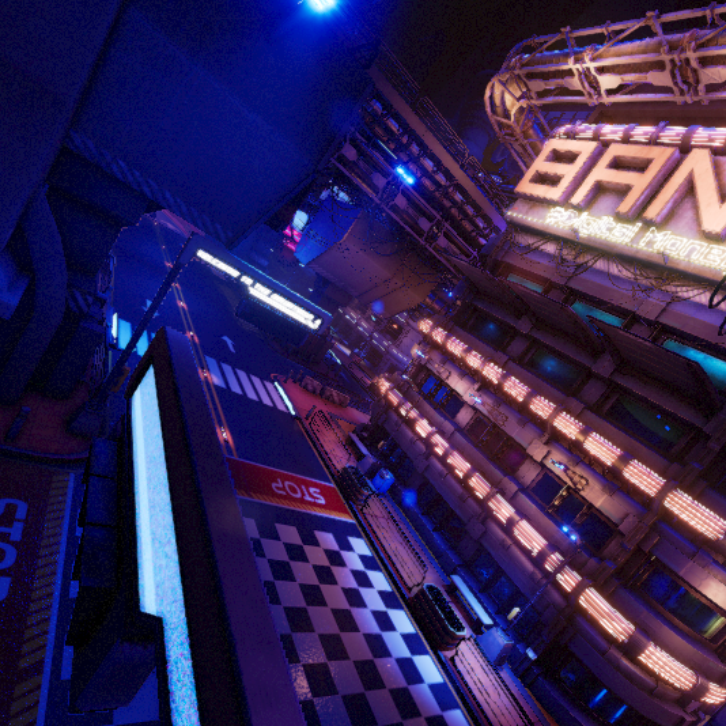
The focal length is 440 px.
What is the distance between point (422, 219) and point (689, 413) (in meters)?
23.0

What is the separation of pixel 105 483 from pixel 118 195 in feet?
42.2

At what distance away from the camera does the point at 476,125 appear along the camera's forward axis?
66.0 meters

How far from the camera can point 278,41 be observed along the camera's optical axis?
10.9 m

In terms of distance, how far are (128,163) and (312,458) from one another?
15234mm

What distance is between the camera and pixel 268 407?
2607 centimetres

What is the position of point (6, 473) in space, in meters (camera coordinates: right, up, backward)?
(-8.99, -2.86, -11.50)

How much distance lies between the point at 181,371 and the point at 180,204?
11978mm

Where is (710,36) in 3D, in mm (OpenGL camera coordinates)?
(13435, 12543, -16704)

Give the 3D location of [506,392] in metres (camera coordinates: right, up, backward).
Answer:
(7.24, -1.53, -21.31)

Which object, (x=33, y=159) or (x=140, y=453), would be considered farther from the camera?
(x=33, y=159)

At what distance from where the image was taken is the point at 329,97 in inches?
465

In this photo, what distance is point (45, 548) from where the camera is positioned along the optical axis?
33.6 ft

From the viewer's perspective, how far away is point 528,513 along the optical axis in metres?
18.3

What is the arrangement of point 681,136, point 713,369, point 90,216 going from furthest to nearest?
point 681,136 > point 713,369 > point 90,216

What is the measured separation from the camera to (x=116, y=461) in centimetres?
409

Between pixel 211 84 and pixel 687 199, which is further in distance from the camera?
pixel 687 199

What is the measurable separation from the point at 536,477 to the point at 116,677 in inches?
766

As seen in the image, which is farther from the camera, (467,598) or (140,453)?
(467,598)

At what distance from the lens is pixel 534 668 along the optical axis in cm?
1561

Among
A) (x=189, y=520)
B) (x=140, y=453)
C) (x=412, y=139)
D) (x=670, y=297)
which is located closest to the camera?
(x=189, y=520)

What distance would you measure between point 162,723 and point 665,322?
68.3 ft

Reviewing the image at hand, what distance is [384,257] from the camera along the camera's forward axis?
121ft
